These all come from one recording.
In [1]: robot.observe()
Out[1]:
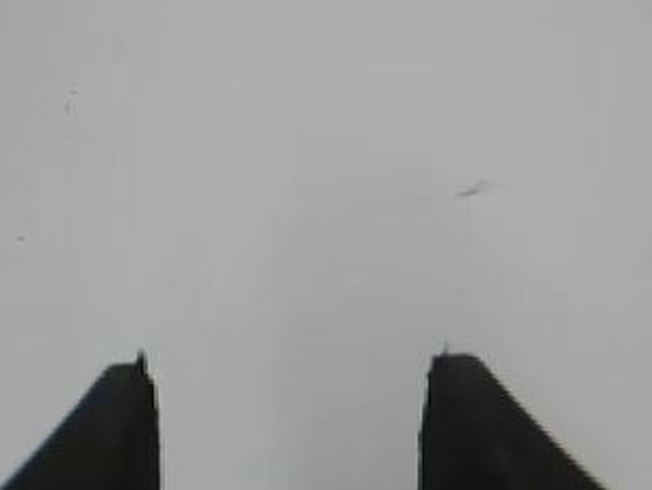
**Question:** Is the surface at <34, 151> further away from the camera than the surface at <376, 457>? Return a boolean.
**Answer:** True

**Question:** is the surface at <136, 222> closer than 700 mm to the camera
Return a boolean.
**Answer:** True

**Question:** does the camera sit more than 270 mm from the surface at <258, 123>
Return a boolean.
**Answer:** True

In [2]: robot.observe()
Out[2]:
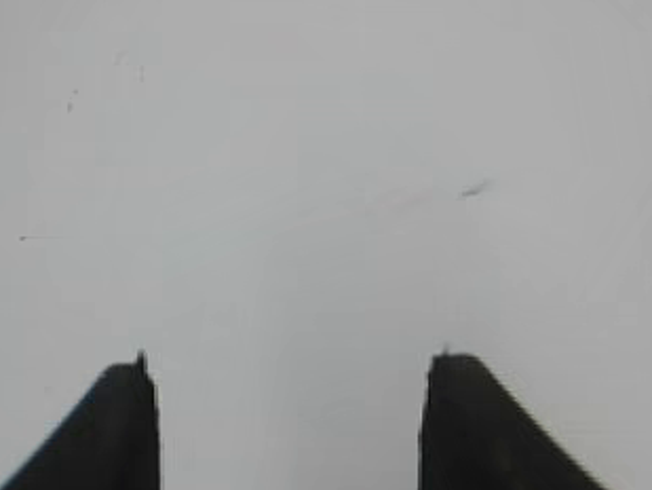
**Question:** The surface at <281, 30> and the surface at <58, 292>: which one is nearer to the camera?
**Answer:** The surface at <58, 292>

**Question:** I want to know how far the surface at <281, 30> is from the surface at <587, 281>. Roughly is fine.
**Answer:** 169 mm

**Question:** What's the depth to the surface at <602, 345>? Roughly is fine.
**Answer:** 362 mm

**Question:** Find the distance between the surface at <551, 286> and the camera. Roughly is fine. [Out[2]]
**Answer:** 374 mm

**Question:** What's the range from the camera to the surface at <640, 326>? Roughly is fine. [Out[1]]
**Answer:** 365 mm

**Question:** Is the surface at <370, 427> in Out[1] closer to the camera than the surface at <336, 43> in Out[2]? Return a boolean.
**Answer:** True

